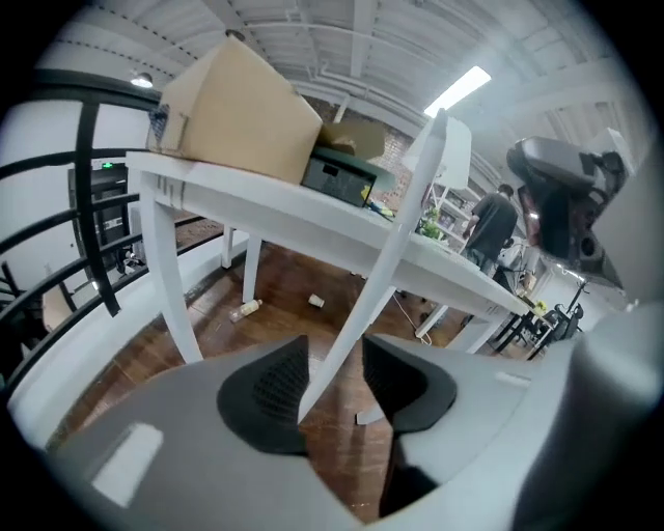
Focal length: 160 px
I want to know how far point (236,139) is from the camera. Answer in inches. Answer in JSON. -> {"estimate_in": 5.4}
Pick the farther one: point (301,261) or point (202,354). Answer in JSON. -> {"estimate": "point (301,261)"}
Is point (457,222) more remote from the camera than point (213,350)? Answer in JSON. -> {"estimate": true}
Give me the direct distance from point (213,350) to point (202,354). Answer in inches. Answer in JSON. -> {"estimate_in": 2.1}
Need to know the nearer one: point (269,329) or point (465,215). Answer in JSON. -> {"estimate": "point (269,329)"}
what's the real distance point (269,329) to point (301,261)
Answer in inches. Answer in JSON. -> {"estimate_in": 35.8}
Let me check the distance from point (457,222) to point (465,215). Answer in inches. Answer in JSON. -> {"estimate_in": 17.6}
